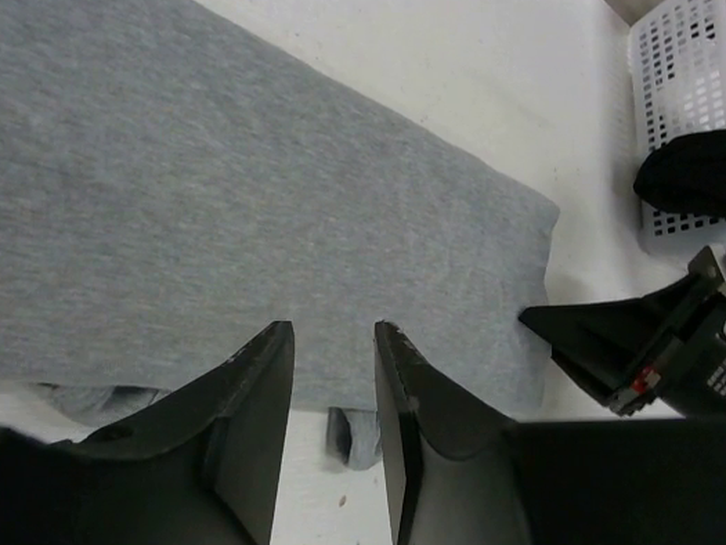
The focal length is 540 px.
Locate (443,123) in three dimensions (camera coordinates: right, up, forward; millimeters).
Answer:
(56, 103, 377)

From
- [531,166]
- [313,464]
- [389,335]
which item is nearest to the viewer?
[389,335]

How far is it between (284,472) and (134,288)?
0.11 m

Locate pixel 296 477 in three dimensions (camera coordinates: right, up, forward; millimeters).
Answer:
(-33, -101, 264)

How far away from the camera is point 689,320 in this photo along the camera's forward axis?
339 millimetres

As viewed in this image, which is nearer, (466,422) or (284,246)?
(466,422)

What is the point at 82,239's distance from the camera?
21.0 centimetres

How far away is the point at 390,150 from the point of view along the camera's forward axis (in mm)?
337

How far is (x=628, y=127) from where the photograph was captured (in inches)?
23.73

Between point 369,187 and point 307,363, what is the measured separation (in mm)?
112

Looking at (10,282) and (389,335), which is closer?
(389,335)

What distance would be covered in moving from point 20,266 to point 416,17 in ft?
0.97

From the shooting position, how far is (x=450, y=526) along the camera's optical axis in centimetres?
5.8

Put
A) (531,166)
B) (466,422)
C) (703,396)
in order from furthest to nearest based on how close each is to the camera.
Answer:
(531,166), (703,396), (466,422)

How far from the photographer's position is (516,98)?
1.467ft

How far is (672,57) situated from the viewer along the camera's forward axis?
58.3 cm

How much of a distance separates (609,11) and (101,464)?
2.317 ft

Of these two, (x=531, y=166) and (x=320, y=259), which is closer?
(x=320, y=259)

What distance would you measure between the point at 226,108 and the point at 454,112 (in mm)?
186

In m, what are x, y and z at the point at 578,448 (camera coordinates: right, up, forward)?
(0.013, -0.011, 0.032)

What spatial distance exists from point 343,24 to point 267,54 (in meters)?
0.07

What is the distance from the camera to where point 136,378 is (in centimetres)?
21.7

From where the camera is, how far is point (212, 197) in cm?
25.0
